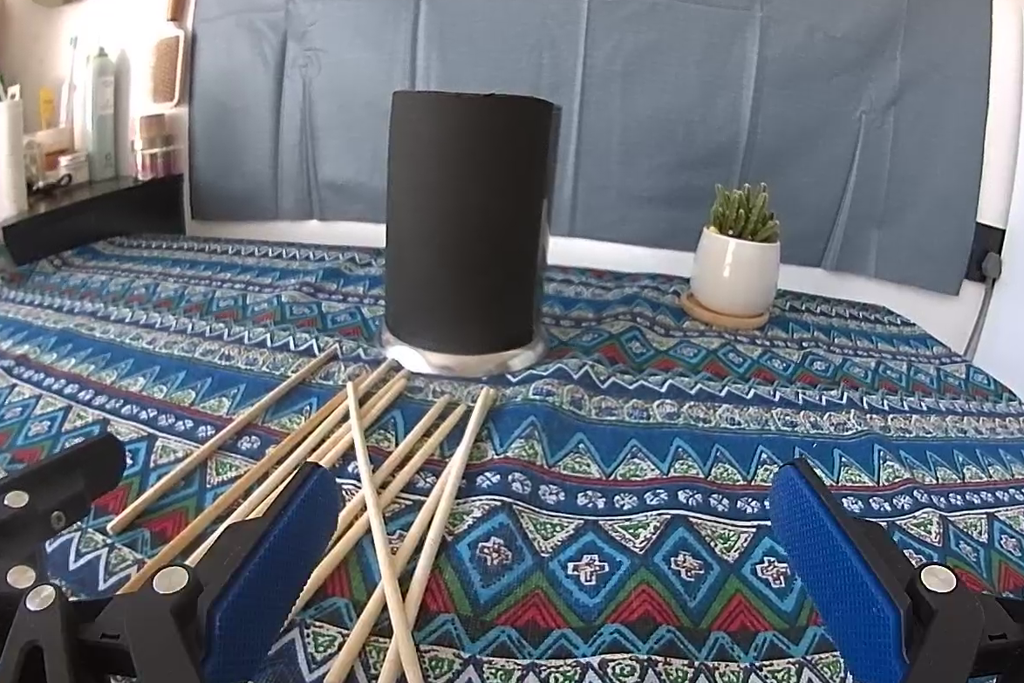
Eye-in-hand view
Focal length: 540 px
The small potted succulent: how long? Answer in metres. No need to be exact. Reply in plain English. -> Looks like 0.11 meters.
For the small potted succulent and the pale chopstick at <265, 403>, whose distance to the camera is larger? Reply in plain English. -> The small potted succulent lies farther out.
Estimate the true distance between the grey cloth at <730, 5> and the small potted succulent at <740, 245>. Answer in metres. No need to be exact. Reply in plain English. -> Approximately 0.34 meters.
